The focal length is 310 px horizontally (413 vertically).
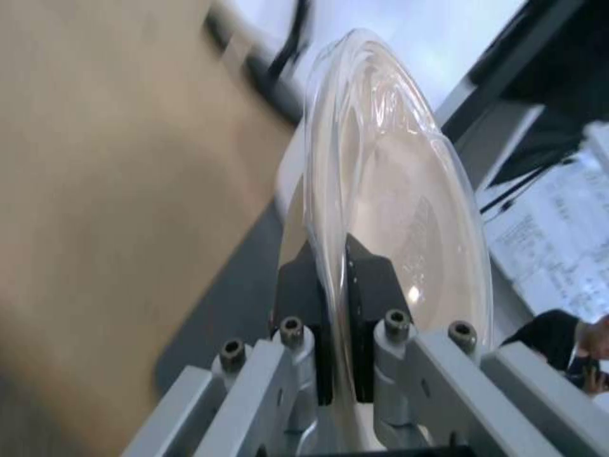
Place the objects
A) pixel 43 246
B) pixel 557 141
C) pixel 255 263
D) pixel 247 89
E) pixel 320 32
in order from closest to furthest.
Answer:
pixel 43 246
pixel 255 263
pixel 247 89
pixel 320 32
pixel 557 141

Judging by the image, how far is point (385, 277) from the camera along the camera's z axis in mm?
111

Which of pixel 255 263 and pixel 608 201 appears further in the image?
pixel 608 201

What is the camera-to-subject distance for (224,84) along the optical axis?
376mm

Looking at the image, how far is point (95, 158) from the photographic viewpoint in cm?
20.2

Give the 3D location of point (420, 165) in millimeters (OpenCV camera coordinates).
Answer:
(69, -30, 184)

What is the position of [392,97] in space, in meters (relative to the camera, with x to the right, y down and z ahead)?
(0.051, -0.058, 0.178)

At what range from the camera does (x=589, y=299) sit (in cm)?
230.1

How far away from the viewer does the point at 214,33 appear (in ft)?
1.40

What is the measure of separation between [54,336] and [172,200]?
0.350 feet

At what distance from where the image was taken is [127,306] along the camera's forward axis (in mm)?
172

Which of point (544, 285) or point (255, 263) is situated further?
point (544, 285)

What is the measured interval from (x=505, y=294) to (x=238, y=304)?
9.422ft

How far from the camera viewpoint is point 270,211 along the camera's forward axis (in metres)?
0.32

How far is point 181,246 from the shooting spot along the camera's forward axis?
8.54 inches

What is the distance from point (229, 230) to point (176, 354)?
0.328 feet

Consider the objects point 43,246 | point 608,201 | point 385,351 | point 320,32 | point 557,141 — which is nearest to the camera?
point 385,351

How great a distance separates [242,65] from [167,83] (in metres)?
0.17

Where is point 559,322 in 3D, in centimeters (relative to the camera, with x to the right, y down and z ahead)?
(151.3, 40.5, 180.3)

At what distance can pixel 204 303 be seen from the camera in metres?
0.21

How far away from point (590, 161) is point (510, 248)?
2.097ft

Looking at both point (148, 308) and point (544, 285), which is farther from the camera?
point (544, 285)

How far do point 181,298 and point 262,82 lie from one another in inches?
13.09
